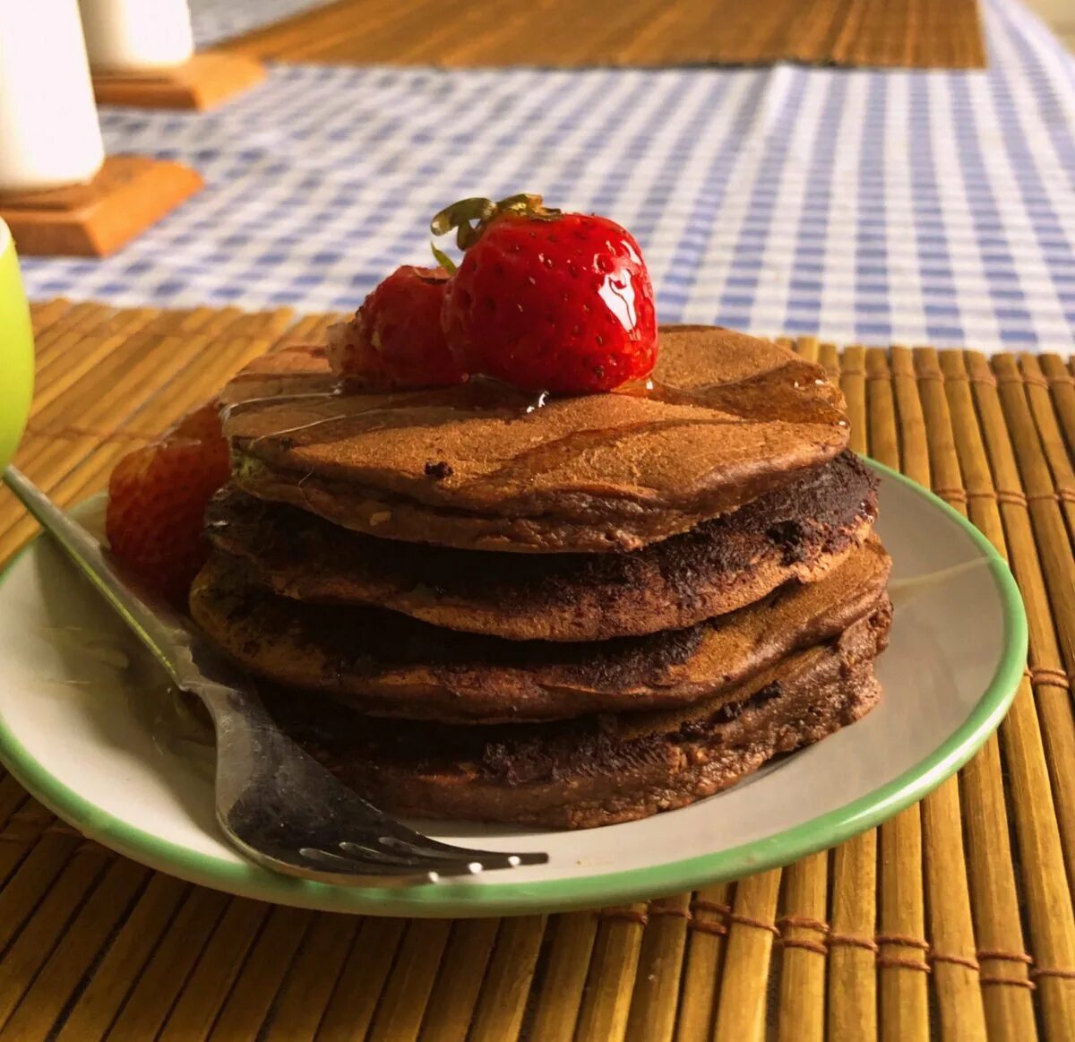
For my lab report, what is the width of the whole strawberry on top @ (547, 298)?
About 3.1 cm, judging by the image.

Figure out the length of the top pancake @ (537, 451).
That's around 9.8 cm.

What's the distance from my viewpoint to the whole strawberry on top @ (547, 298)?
Maybe 29.3 cm.

